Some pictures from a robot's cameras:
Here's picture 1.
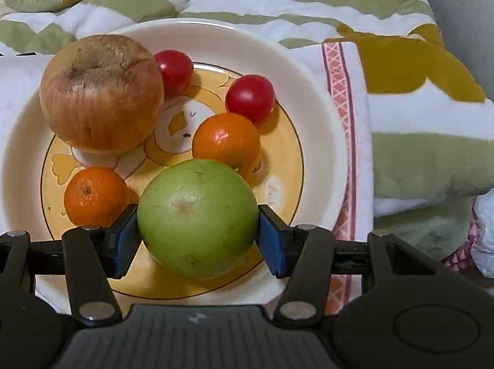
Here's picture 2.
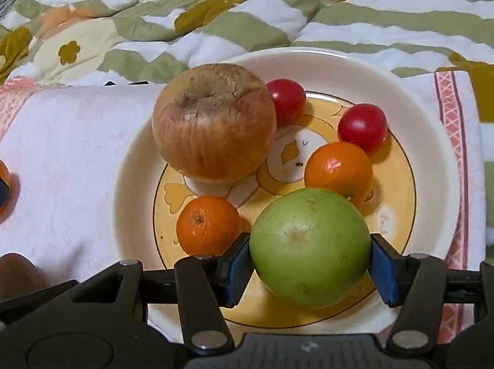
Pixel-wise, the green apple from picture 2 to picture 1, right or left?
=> Left.
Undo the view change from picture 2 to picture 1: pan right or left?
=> Left.
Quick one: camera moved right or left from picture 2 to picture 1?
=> Right.
